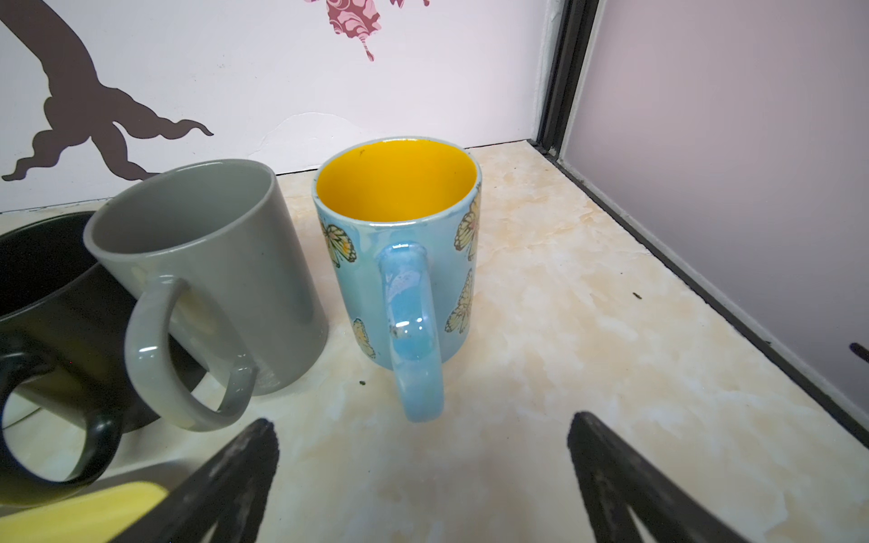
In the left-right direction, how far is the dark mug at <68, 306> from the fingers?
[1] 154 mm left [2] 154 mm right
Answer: 1
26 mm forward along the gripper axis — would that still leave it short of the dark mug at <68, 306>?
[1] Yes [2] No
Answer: 1
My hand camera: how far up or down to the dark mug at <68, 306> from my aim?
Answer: 9 mm up
